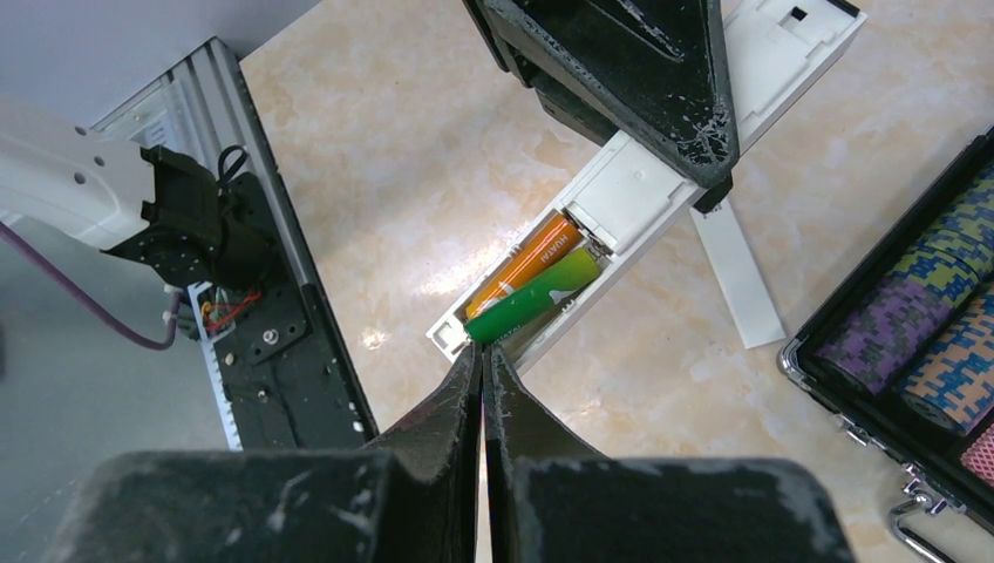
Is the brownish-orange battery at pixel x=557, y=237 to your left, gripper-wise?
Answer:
no
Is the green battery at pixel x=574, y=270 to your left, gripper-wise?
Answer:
no
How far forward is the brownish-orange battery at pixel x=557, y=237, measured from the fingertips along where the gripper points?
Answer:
Something like 0.027 meters.
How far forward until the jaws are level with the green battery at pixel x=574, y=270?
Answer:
Approximately 0.018 meters.
